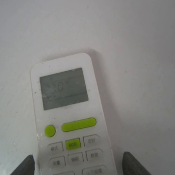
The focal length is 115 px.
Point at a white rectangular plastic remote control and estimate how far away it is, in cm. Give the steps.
Pixel: (69, 112)
Opposite edges: (37, 137), (105, 122)
Span in the image = √((105 − 37)² + (137 − 122)²) = 70 px
Physical span ≈ 5.4 cm
Distance from the camera = focal length × physical span / span in the image = 115 × 5.4 / 70 = 8.9 cm
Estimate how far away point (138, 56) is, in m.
0.111
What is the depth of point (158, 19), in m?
0.118
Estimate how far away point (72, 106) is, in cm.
9.2
